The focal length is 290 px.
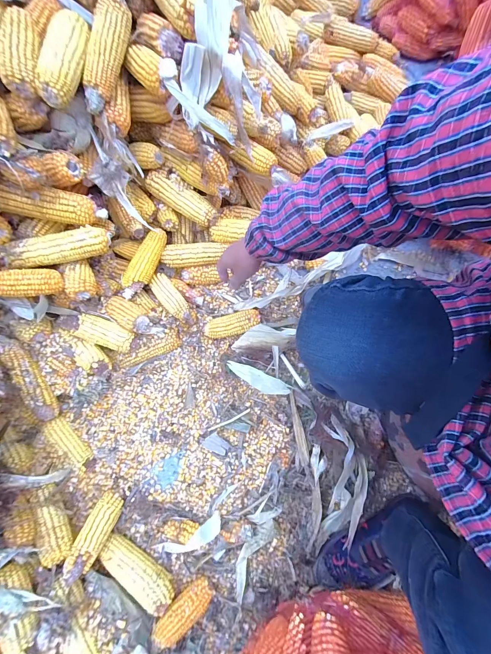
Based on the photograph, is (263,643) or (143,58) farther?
(143,58)

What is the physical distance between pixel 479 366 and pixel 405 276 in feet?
1.51

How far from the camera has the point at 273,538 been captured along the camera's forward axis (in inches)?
22.03

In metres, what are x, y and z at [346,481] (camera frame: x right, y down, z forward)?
(0.193, 0.293, 0.551)

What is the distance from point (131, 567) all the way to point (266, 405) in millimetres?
363

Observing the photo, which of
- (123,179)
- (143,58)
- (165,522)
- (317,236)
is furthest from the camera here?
(165,522)

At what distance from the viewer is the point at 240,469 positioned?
23.43 inches

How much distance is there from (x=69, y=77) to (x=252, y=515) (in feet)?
2.48

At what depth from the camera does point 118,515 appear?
1.806 feet

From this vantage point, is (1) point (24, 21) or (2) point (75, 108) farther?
(2) point (75, 108)

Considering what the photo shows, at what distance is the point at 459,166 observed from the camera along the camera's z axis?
19.0 centimetres

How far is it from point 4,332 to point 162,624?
566mm

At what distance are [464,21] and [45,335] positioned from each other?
113.9cm

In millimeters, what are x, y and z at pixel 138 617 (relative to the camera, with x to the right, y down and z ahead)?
(-182, 496, 508)

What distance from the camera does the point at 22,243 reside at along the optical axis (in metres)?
0.47

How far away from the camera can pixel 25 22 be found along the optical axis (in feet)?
1.26

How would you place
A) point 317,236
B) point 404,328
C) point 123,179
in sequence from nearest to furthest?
point 404,328 → point 317,236 → point 123,179

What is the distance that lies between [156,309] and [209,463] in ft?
1.12

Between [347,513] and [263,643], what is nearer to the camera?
[263,643]

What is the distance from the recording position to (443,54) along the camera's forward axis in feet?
2.40

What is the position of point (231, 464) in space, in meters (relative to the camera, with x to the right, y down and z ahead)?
(-0.027, 0.280, 0.598)

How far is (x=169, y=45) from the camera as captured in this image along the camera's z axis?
443 mm

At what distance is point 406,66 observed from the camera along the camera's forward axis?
78.6 centimetres
